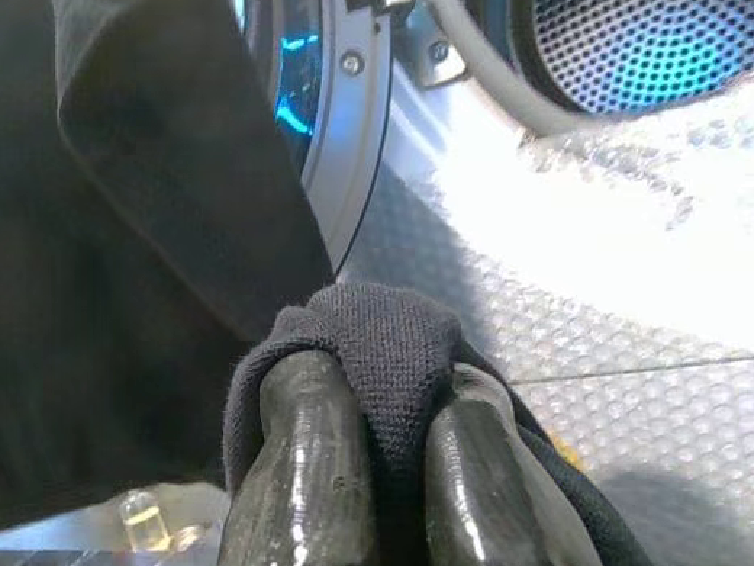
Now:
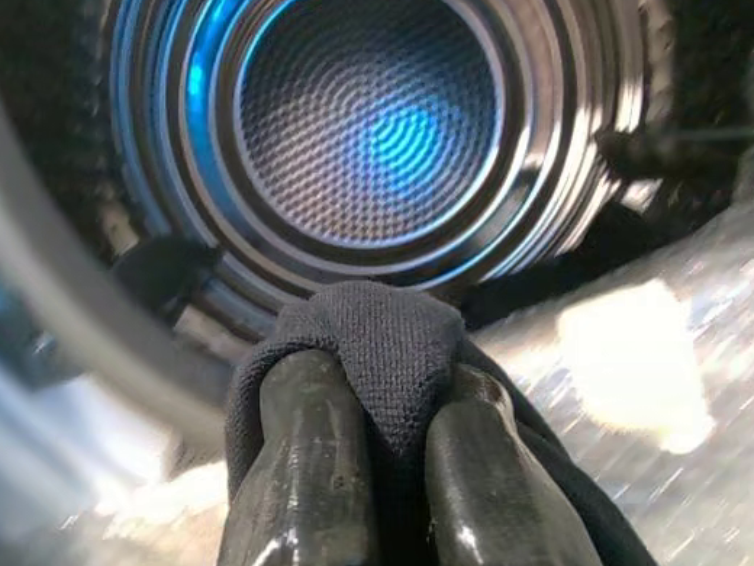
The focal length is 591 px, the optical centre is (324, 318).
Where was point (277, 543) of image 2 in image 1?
on the gripper
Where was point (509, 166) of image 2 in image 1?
out of view
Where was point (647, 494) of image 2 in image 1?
out of view
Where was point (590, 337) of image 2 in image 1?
out of view
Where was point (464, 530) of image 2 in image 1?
on the gripper
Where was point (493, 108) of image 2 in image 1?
out of view
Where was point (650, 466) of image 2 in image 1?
out of view
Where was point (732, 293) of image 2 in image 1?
out of view
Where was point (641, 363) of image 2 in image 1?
out of view
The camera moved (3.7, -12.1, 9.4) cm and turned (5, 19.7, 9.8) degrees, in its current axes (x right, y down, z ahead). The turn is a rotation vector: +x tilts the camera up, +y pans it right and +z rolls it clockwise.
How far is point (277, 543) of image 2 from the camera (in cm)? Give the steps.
Same point in image 1: it moves with the camera, so can't triangulate
Depth ≈ 5.7 cm
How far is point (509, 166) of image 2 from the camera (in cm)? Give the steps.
Same point in image 1: out of view, so can't triangulate
Depth ≈ 71.5 cm
